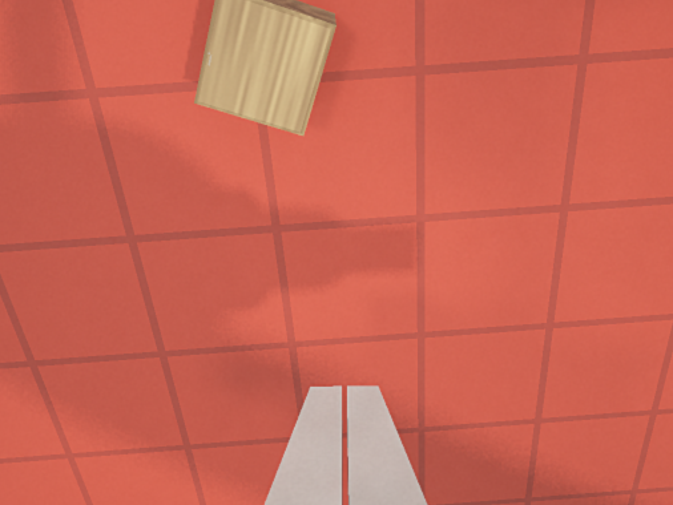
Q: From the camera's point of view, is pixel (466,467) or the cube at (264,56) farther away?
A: pixel (466,467)
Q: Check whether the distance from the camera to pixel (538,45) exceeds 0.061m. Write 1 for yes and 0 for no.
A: 1
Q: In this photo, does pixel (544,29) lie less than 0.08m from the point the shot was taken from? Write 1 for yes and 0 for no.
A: 0
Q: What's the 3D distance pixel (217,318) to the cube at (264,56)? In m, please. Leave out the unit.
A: 0.094
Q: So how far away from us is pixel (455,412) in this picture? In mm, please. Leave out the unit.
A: 213
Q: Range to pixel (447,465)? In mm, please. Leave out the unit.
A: 227
